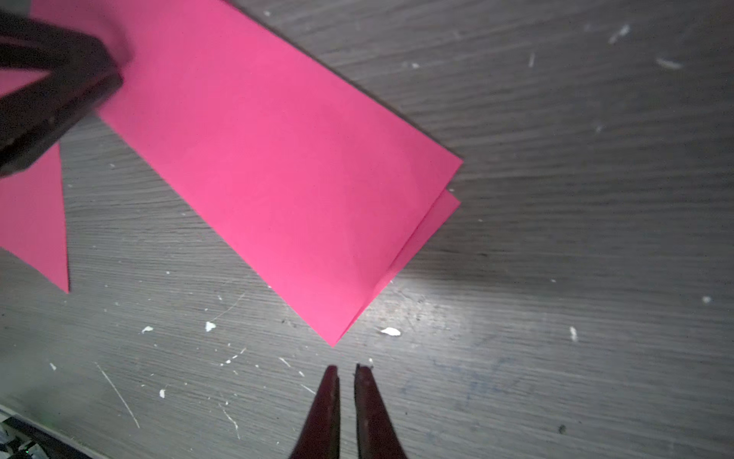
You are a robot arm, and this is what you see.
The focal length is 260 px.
Query: Estimate, in the real 3D scene, the distance from the pink paper located at x=277, y=159 to the table located at x=556, y=317. In cm, please. Round it. Don't use digits.
Result: fifteen centimetres
Query: Work out how far the table located at x=556, y=317 is from the camera's viewpoint. In cm, please. Round it. Don't use digits.
Result: eleven centimetres
Query: how far away is the pink paper located at x=277, y=159 from the camera in this shot
In cm, please. Round it. Don't use digits.
Result: fourteen centimetres
Query: Which is the closer of the two, the point at x=204, y=248 or the point at x=176, y=31?
Result: the point at x=176, y=31
Query: Pick the nearer of the point at x=107, y=94 and the point at x=295, y=132.
Result: the point at x=295, y=132
